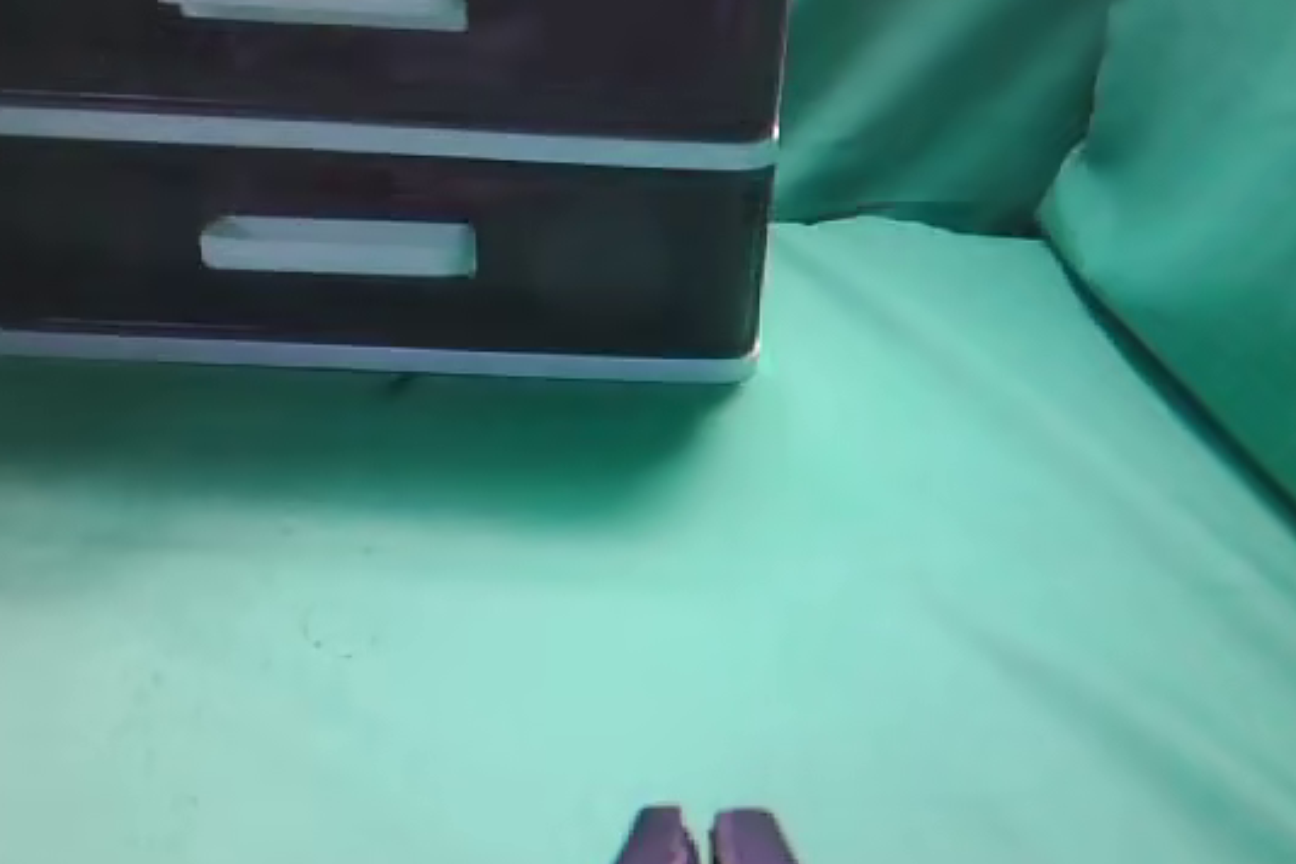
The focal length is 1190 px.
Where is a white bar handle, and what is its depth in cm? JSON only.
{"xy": [241, 241], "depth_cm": 43.4}
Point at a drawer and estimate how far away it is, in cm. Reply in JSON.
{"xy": [115, 251], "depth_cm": 46.9}
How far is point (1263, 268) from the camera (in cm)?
49.3
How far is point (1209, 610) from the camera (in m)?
0.397
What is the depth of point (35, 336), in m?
0.486
